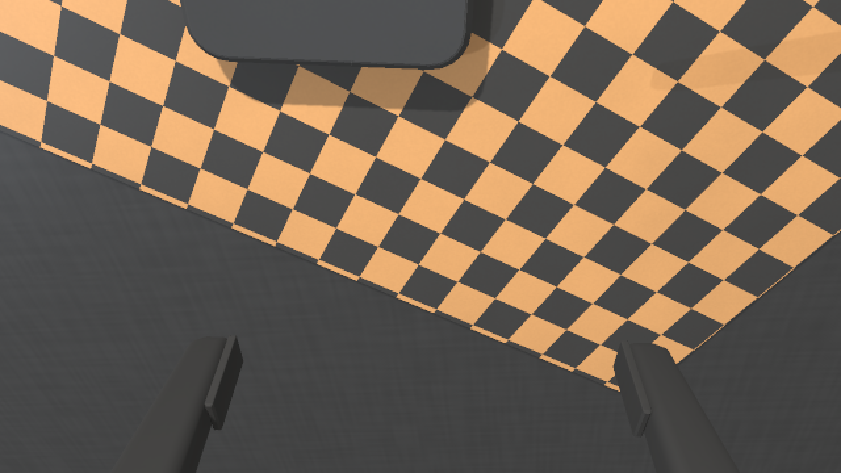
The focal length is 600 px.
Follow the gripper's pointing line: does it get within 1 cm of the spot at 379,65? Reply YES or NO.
NO

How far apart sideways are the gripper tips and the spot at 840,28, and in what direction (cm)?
Right: 9.7 cm

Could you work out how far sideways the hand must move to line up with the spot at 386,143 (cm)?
Left: 1.2 cm

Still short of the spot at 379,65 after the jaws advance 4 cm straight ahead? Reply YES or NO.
YES

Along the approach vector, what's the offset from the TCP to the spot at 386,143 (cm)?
Approx. 7.8 cm

